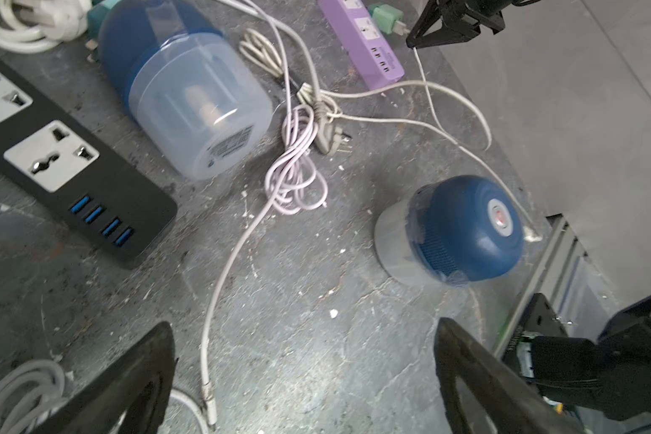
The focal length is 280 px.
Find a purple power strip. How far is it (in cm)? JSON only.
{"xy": [369, 50], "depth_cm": 38.0}
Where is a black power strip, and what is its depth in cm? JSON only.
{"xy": [7, 106], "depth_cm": 17.2}
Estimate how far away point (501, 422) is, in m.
0.065
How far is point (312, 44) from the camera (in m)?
0.373
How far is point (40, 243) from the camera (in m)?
0.180
